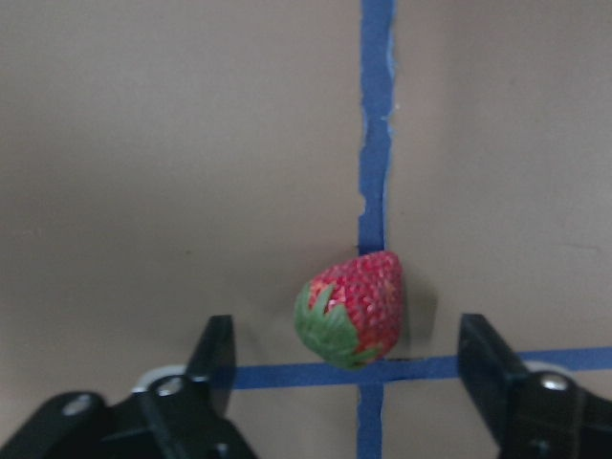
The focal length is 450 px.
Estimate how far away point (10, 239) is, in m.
0.14
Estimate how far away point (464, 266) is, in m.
0.15
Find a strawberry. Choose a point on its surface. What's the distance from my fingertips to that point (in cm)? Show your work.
Where the fingertips would meet: pixel (345, 336), depth: about 15.9 cm
Strawberry: pixel (349, 310), depth: about 13.0 cm
Ahead = object depth - fingertip depth = 13.0 - 15.9 = -2.9 cm
Right of the fingertips: about -0.1 cm
Down from the fingertips: about -1.5 cm
Total distance = sqrt(ahead^2 + right^2 + down^2) = sqrt((-2.9)^2 + (-0.1)^2 + (-1.5)^2) = 3.3 cm
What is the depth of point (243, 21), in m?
0.12
